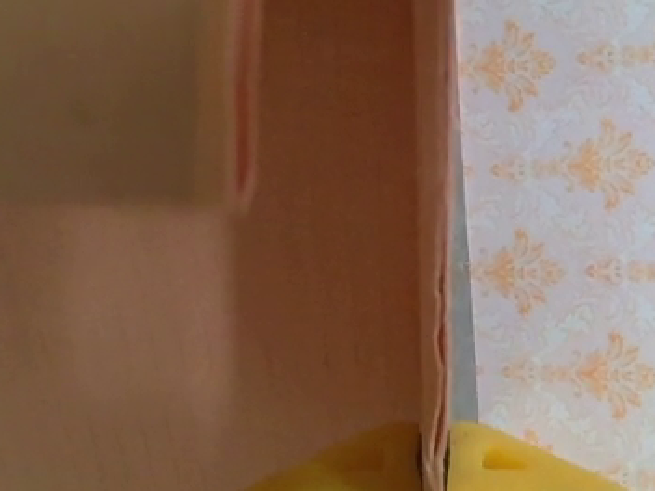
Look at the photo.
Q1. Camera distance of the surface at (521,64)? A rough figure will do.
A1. 47cm

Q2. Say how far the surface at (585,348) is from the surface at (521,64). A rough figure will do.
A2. 20cm

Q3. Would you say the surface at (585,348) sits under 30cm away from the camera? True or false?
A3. false

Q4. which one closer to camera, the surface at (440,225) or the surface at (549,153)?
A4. the surface at (440,225)

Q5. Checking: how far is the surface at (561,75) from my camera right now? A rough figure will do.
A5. 46cm

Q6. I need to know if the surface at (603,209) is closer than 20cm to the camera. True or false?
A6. false

